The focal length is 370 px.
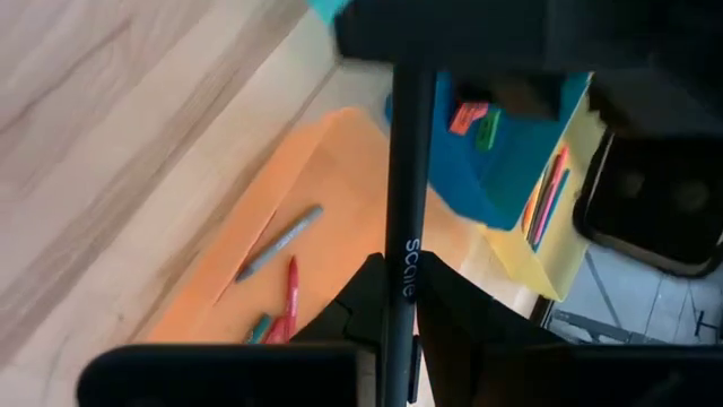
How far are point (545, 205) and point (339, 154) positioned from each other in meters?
0.377

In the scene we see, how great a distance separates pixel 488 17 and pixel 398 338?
0.252 ft

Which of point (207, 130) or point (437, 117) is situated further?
point (437, 117)

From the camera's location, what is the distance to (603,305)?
3.198 metres

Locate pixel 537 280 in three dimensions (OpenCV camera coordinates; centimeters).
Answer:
(22.9, 9.9, 48.0)

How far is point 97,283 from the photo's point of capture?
0.717 ft

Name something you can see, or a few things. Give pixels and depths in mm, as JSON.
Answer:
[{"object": "black pen", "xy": [408, 170], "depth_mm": 89}, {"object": "dark blue bin", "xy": [514, 170], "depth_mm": 429}]

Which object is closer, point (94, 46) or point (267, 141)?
point (94, 46)

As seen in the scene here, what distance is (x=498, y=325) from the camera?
0.064 meters

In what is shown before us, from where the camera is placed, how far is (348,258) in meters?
0.338

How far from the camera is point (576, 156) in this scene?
58.6cm

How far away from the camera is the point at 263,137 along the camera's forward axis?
0.897 ft

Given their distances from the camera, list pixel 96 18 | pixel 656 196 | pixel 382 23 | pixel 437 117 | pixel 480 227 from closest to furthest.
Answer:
pixel 382 23 < pixel 656 196 < pixel 96 18 < pixel 437 117 < pixel 480 227

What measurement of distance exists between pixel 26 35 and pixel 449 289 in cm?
24.5

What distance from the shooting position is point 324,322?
0.065 metres

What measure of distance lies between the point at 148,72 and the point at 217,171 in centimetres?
7.2

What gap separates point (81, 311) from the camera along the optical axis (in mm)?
215

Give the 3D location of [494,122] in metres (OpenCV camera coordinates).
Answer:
(0.151, -0.096, 0.422)
